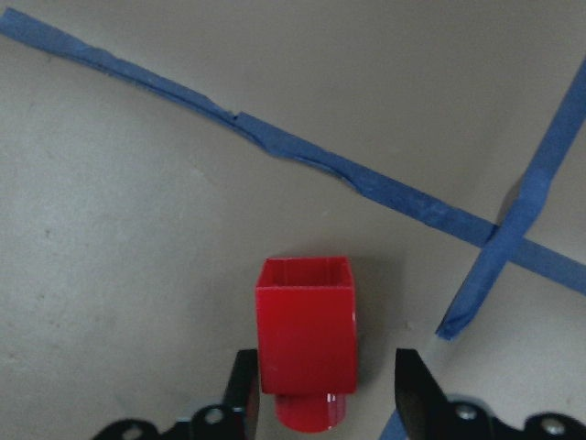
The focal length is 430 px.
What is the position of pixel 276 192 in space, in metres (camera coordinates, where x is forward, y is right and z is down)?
(0.156, -0.007, -0.010)

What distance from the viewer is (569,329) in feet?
0.525

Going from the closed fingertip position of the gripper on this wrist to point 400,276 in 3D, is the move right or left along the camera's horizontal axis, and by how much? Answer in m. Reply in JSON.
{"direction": "right", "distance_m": 0.028}

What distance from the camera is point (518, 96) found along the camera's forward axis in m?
0.144

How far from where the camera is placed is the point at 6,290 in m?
0.170

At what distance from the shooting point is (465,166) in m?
0.150

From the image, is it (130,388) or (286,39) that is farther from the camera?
(130,388)

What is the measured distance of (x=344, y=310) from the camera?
0.428 ft

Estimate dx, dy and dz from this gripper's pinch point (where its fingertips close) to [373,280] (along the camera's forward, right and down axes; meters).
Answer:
(0.000, 0.018, -0.035)

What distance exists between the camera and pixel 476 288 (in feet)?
0.521

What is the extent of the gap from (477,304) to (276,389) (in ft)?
0.266

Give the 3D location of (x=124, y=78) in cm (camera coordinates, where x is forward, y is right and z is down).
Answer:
(15.1, -6.1, -5.0)

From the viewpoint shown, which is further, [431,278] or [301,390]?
[431,278]

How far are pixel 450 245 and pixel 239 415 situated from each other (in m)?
0.094

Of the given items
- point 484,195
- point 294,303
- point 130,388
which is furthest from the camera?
point 130,388

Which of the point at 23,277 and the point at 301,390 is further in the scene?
the point at 23,277

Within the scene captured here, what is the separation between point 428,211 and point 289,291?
6.0 centimetres

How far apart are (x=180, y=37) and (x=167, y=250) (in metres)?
0.077

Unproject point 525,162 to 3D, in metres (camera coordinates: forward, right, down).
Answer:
(0.149, 0.080, -0.020)

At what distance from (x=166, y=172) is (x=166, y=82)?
0.105 ft

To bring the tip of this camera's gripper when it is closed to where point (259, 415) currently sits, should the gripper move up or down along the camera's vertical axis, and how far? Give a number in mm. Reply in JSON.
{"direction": "down", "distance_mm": 23}

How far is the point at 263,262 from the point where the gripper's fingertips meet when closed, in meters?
0.048

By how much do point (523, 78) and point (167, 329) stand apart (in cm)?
15.9

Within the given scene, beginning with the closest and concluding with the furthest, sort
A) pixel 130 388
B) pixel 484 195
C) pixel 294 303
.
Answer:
1. pixel 294 303
2. pixel 484 195
3. pixel 130 388

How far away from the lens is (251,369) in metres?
0.140

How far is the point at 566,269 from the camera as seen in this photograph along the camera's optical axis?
0.155m

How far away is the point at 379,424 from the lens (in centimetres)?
17.3
